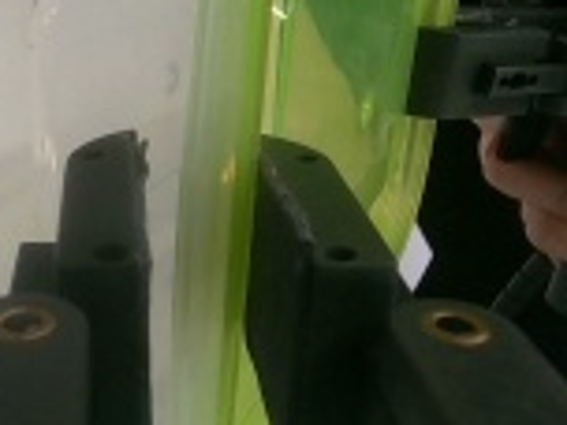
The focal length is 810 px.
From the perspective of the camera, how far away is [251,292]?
103mm

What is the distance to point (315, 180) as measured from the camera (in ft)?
0.337

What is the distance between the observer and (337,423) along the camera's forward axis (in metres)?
0.090

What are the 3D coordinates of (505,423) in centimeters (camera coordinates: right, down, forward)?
(1.7, 1.7, 6.8)

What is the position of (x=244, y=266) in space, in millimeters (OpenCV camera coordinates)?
(-5, 7, 104)

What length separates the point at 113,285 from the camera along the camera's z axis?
81 mm

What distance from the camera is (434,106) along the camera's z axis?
220 mm

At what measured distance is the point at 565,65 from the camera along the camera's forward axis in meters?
0.233

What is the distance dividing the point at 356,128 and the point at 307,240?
4.98 inches

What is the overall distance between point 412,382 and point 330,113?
0.438ft

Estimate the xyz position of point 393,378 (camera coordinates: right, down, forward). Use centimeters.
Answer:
(1.0, 1.5, 7.8)

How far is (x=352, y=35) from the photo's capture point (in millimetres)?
203

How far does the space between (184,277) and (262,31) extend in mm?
31

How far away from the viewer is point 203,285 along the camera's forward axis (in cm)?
10.2

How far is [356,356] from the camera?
3.42 inches
